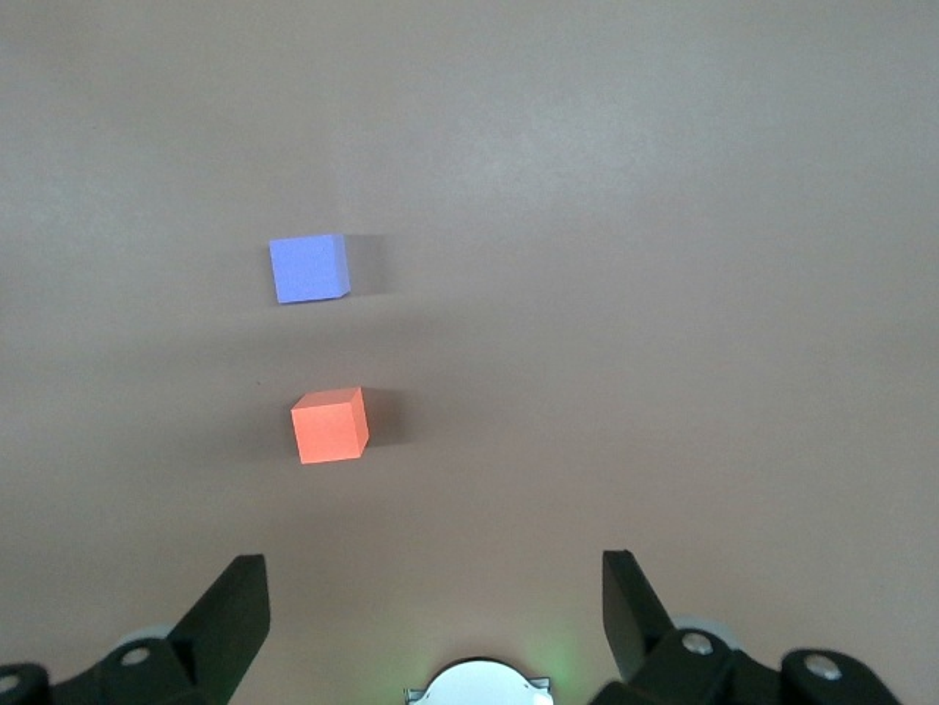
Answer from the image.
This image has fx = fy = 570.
The blue block at 311,268: how far in front of the fingers, along the direction the hand points, in metres? Still 0.392 metres.
To get my fingers lined up with the orange block at 330,426, which way and how far do I move sideways, in metres? About 0.129 metres left, I think.
From the wrist camera's point of view, how high or low is the blue block at 311,268 relative to the gripper's aim, in metres? The blue block at 311,268 is 0.098 metres up.
left or right of the gripper, the blue block at 311,268? Going by the photo, left.
